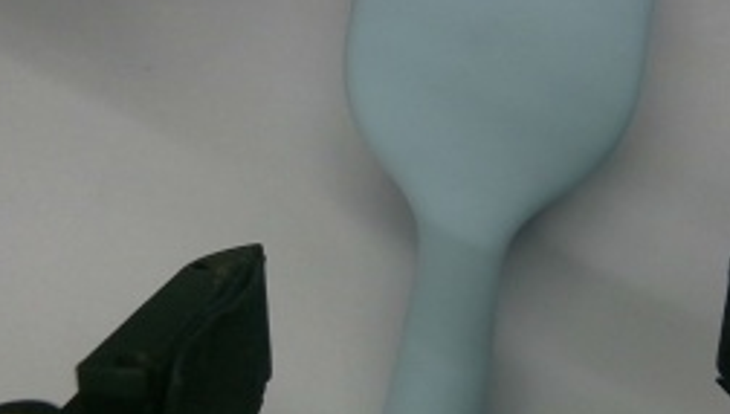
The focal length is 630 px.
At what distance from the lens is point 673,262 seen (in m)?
0.159

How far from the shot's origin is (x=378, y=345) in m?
0.169

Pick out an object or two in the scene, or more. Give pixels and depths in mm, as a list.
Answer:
- brush (485,114): 136 mm

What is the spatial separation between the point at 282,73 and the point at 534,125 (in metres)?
0.084

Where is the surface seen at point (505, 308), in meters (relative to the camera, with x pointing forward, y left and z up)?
(0.165, -0.038, -0.027)

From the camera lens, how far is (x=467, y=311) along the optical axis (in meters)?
0.137

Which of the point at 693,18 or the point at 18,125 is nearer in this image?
the point at 693,18

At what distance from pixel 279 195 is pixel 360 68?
0.051m

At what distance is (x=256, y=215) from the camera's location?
0.182 metres

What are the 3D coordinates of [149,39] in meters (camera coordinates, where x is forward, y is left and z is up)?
(0.197, 0.063, 0.049)

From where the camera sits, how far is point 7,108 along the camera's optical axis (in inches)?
7.89

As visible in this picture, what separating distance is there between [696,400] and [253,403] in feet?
0.401

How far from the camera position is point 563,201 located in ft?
0.549

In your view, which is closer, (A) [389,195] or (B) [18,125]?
(A) [389,195]

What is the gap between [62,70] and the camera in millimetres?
200

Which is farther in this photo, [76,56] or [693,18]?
[76,56]

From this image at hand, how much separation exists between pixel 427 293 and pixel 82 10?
0.140m

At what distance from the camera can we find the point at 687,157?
16.4 centimetres
